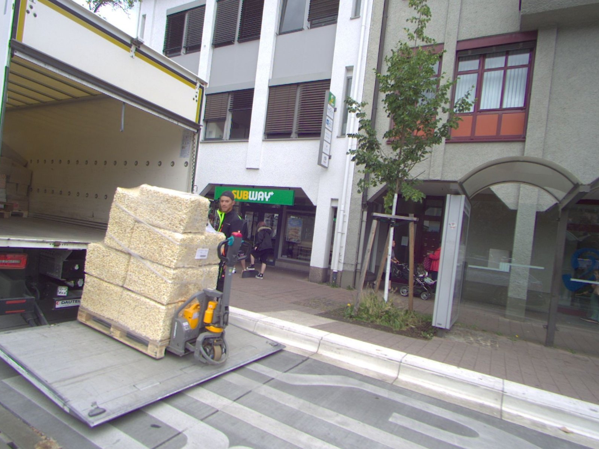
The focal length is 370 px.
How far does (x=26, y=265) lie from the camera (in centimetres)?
371

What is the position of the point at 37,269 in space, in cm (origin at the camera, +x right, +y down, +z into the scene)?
(-318, 52, 431)

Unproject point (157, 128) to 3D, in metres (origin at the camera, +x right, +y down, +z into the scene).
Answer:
(-2.33, -1.52, 5.98)

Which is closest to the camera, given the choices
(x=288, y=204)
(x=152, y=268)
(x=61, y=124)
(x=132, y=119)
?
(x=152, y=268)

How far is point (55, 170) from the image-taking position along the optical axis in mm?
7374

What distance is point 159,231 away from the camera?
138 inches

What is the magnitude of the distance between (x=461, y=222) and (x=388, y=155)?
1640 mm

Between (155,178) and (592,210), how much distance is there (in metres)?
12.5

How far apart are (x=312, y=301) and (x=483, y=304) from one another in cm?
524

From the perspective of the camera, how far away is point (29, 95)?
7.23 metres

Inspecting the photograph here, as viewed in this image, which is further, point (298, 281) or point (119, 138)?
point (298, 281)

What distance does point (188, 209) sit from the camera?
135 inches

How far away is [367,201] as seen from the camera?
10.3 meters

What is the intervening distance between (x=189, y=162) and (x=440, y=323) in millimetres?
4548

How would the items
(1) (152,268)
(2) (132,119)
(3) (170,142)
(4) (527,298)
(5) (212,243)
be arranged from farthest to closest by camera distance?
(4) (527,298)
(2) (132,119)
(3) (170,142)
(5) (212,243)
(1) (152,268)

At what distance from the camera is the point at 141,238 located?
355 centimetres

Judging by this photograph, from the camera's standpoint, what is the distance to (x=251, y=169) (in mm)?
12194

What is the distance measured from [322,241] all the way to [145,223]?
7501 mm

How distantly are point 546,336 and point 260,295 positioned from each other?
18.1 feet

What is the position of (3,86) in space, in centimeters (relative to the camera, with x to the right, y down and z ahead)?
(-271, -122, 327)

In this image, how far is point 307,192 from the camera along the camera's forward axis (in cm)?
1120

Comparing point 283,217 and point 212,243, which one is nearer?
point 212,243

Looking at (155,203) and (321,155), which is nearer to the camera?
(155,203)
